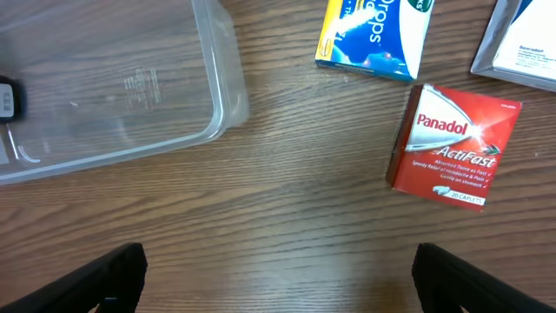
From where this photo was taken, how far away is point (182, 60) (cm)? 28.1 cm or so.
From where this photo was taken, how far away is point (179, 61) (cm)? Maybe 28.2 cm.
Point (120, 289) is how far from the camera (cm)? Estimated at 8.3 cm.
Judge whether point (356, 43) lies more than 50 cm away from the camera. no
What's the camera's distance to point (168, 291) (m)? 0.319 m, roughly.
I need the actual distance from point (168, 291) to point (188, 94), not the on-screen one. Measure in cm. 22.2 cm
